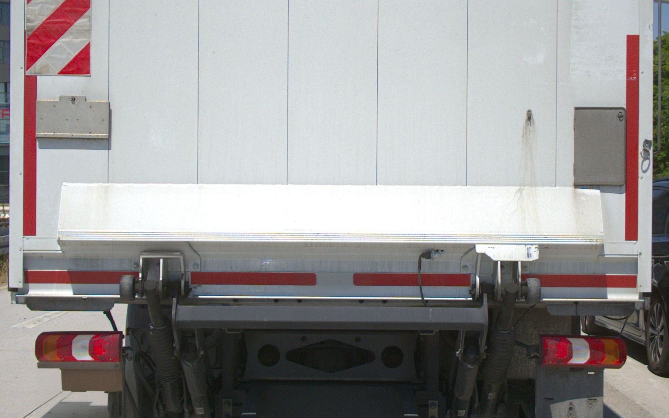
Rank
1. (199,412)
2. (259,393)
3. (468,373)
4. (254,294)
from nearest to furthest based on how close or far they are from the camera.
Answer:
(254,294), (199,412), (259,393), (468,373)

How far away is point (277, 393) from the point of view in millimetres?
5269

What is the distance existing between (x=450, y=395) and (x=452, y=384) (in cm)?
38

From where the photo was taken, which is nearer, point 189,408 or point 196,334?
point 189,408

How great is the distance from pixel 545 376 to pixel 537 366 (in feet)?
0.28

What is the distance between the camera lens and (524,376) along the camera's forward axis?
19.1ft

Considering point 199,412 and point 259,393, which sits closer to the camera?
point 199,412

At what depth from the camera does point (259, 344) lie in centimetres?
505

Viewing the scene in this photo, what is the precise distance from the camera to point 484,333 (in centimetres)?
625

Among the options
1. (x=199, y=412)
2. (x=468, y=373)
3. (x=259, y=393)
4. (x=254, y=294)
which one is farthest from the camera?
(x=468, y=373)

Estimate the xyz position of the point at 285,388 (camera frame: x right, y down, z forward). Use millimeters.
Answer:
(-206, 803, 5234)

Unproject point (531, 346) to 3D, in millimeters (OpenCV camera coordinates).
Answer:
(980, 691, 5871)

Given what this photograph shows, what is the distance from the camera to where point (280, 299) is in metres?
4.69

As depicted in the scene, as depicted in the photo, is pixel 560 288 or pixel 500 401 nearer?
pixel 560 288

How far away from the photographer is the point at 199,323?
697cm

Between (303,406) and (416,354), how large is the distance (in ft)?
3.86

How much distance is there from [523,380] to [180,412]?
1777mm

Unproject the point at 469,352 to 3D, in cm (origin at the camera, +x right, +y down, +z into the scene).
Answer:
(79, 84, 685)

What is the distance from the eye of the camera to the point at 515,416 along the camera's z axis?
4856mm

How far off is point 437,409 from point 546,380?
34.1 inches

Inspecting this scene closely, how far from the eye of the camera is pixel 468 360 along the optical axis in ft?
22.4

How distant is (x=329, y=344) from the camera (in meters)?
5.18

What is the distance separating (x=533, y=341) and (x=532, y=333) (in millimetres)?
49
